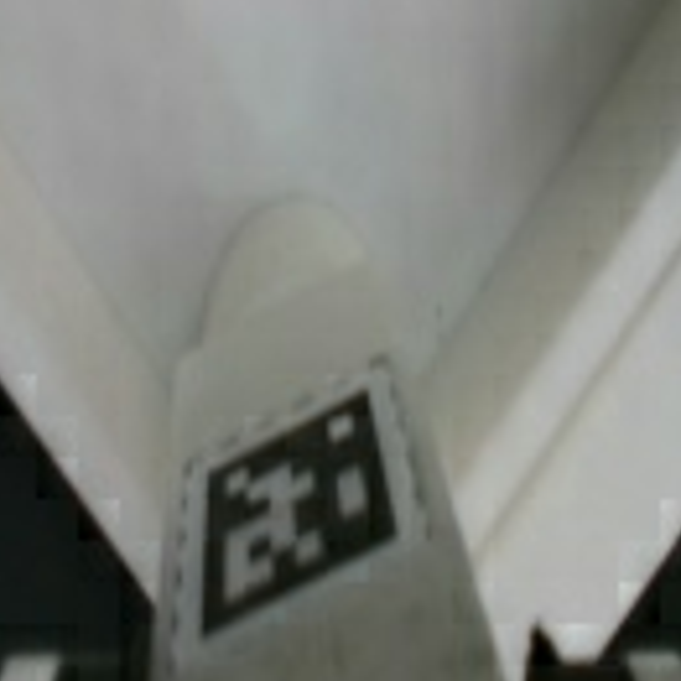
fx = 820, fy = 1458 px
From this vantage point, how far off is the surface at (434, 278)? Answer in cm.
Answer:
14.8
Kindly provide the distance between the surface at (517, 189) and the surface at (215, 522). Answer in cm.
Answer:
7.9
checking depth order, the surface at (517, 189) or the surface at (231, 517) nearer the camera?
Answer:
surface at (231, 517)
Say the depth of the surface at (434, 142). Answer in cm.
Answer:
14.3
